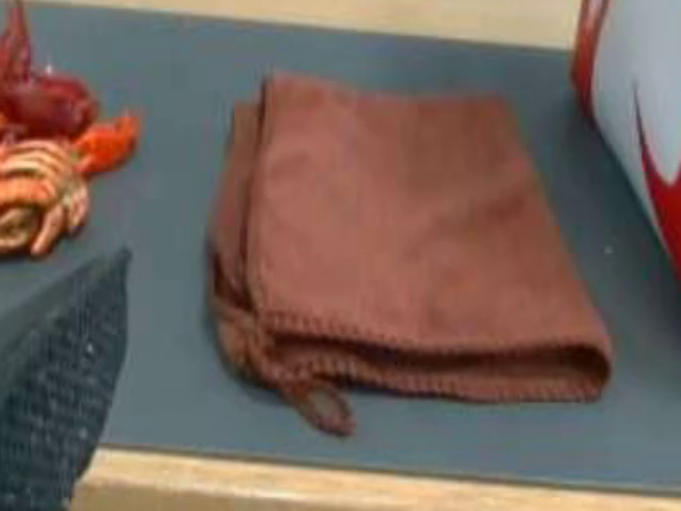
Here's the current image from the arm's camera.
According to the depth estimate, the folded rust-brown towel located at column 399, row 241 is 34 centimetres from the camera.
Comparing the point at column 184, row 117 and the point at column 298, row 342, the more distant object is the point at column 184, row 117.
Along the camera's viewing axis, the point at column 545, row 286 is 32 centimetres out.
